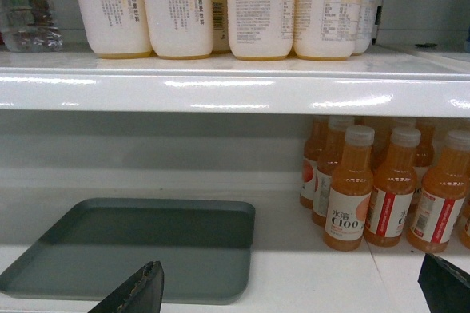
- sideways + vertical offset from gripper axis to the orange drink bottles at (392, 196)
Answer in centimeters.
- right by 17.9 centimeters, down by 17.0 centimeters
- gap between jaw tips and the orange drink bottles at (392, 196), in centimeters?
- 42.4 centimeters
